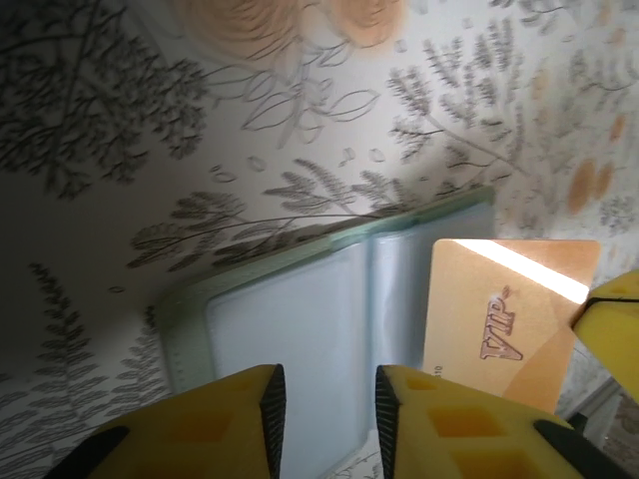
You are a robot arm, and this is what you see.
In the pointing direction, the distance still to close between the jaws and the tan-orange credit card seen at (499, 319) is 45 mm.
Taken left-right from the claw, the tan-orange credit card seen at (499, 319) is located 62 mm right.
